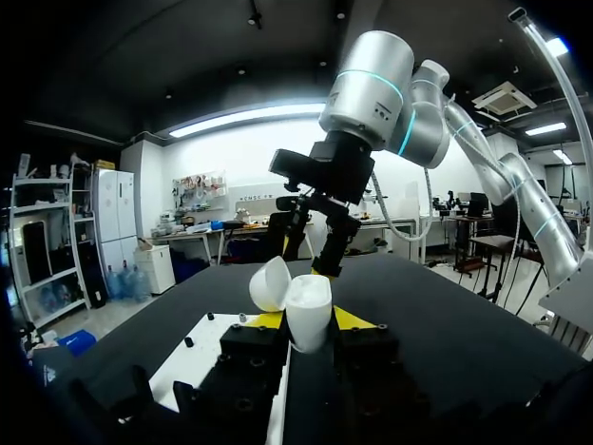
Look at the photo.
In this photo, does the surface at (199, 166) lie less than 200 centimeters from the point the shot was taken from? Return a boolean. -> false
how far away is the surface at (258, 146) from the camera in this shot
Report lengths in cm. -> 312.3
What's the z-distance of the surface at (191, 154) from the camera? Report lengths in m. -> 3.208
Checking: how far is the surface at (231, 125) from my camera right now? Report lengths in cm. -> 312.1
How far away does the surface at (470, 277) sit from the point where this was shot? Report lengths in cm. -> 172.6
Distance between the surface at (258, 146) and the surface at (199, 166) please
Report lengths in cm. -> 114.5
